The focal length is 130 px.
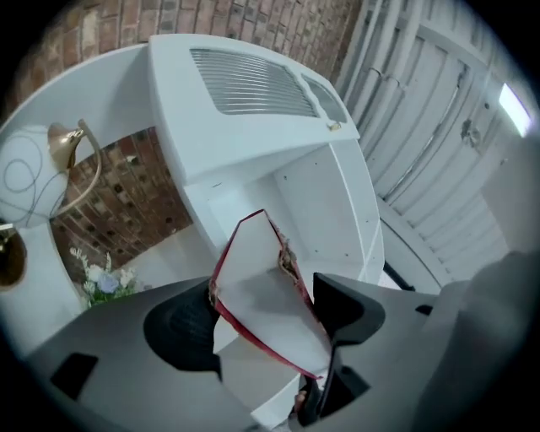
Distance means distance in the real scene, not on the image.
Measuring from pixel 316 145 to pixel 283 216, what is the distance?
30.2 centimetres

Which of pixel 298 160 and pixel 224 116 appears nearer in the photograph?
pixel 224 116

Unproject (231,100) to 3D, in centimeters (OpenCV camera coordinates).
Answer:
(-5.2, -15.6, 13.7)

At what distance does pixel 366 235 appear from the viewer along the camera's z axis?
0.48 m

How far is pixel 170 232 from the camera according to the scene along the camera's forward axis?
0.71m

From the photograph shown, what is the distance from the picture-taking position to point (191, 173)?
10.3 centimetres

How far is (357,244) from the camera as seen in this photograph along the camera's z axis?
0.36m

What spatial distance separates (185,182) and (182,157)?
0.02 m

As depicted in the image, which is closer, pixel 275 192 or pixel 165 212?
pixel 275 192

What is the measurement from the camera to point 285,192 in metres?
0.49

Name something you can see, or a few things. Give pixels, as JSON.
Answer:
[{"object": "book", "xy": [265, 282]}]

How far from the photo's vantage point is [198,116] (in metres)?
0.11

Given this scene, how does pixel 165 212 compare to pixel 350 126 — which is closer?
pixel 350 126

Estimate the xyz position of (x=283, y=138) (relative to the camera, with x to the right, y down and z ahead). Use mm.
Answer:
(21, -111, 170)

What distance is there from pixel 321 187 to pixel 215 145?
326 millimetres

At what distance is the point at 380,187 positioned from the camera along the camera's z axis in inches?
50.88

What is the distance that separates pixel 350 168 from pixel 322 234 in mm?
370

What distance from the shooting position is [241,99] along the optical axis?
0.15 m
